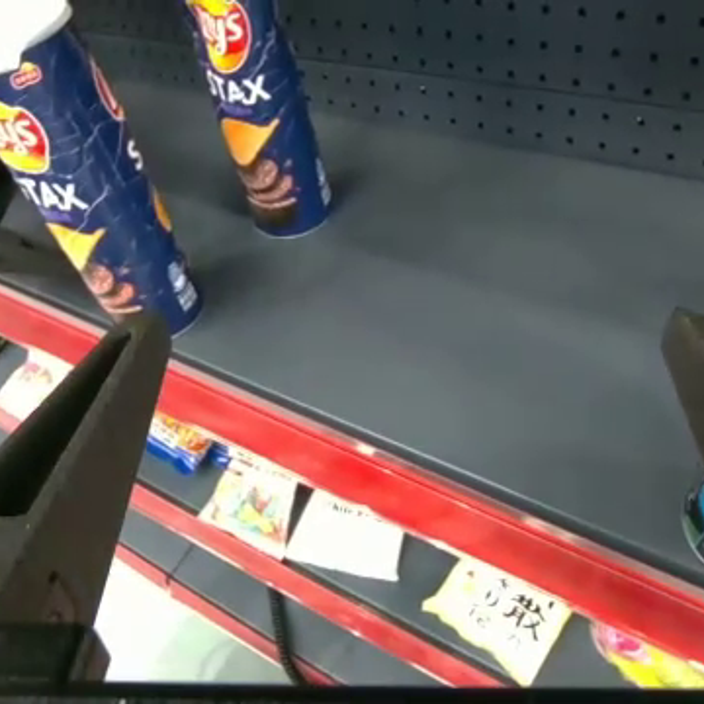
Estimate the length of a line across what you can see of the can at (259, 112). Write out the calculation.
Actual span ~ 5.6 cm
Edges: (222, 124), (304, 99)
Apparent span = sqrt((304 - 222)**2 + (124 - 99)**2) = 86 px
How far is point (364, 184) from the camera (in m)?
0.506
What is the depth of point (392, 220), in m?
0.475
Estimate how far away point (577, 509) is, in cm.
31.2
